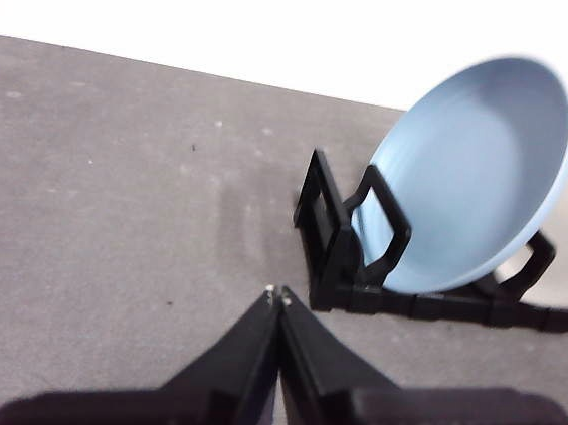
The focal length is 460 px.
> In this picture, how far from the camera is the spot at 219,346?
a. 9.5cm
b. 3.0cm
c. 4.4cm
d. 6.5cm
a
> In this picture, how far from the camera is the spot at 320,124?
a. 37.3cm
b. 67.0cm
b
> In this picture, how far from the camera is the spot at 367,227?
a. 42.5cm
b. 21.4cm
a
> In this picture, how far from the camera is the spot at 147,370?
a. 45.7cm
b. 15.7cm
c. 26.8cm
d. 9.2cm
c
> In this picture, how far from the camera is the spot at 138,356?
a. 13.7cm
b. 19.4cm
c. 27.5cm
c
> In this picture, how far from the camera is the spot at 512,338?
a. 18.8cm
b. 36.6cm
b
